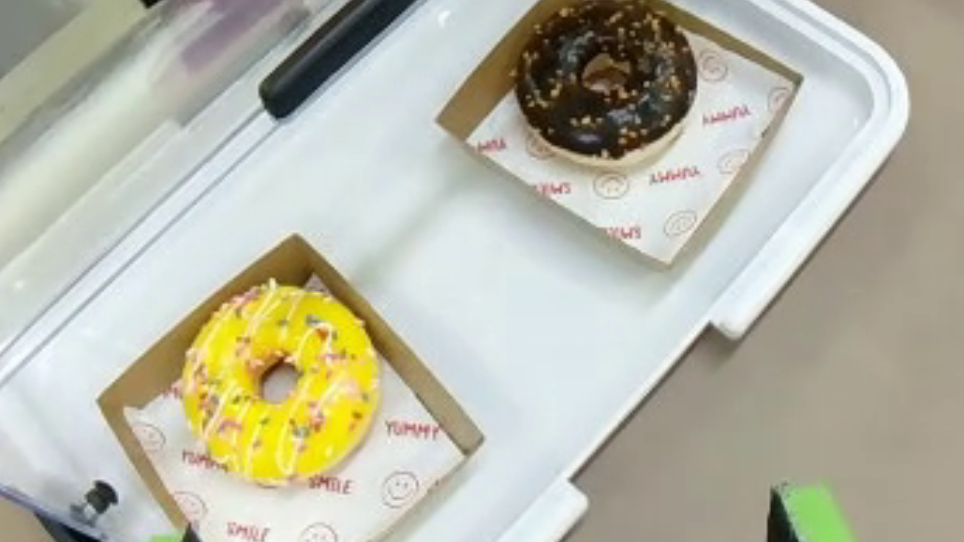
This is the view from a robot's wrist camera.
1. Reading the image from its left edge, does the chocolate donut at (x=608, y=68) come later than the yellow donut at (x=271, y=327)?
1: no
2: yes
2: yes
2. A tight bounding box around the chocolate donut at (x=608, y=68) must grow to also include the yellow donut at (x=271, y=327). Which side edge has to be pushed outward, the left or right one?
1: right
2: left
2: left
